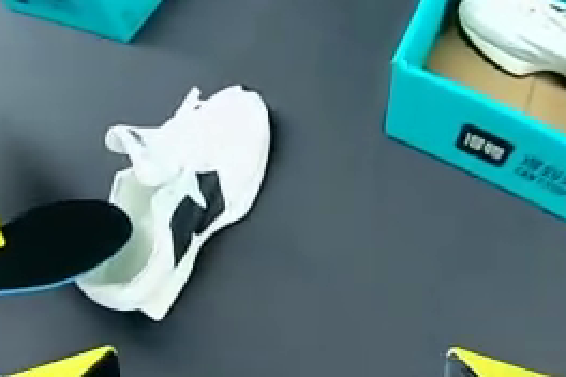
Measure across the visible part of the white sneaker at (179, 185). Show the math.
Actual size ≈ 25.5 cm
Edge pixels: (153, 317), (199, 90)
Size in pixels = √((199 − 153)² + (317 − 90)²) = 232 px
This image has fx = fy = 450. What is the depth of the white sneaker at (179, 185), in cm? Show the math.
Depth = focal length × actual size / size in pixels = 450 × 25.5 / 232 = 49.5 cm
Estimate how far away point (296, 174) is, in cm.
51.9
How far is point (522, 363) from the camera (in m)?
0.410
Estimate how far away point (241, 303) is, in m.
0.480
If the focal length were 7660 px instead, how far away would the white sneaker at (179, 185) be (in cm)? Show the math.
Depth = focal length × actual size / size in pixels = 7660 × 25.5 / 232 = 841.9 cm
